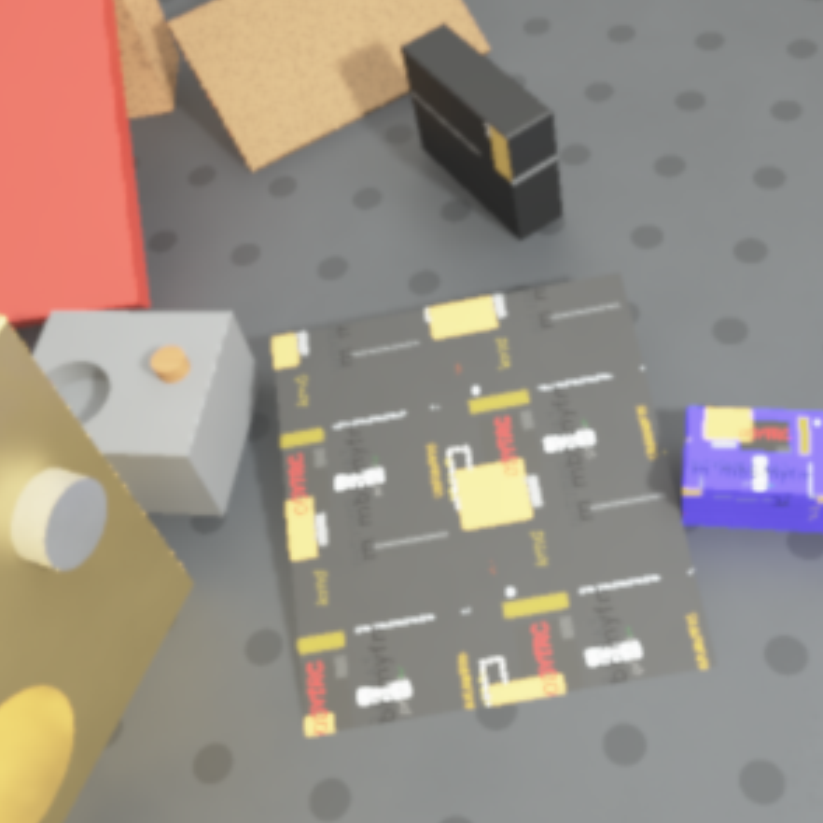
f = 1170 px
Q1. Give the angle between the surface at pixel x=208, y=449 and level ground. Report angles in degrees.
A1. 90

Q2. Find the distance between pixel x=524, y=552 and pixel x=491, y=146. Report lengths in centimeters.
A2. 17

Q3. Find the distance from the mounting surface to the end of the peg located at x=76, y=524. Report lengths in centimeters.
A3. 1

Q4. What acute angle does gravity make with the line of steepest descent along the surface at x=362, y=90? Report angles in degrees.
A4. 57

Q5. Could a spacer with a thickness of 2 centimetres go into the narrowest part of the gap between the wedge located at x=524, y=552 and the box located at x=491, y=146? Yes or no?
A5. Yes.

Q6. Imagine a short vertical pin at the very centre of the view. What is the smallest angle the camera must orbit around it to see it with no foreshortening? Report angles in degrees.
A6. 53

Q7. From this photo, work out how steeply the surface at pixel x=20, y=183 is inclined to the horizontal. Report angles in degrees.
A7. 33

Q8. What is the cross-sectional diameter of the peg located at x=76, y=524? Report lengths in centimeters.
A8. 3

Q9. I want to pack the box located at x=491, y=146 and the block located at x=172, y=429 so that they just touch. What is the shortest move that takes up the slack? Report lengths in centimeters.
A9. 12

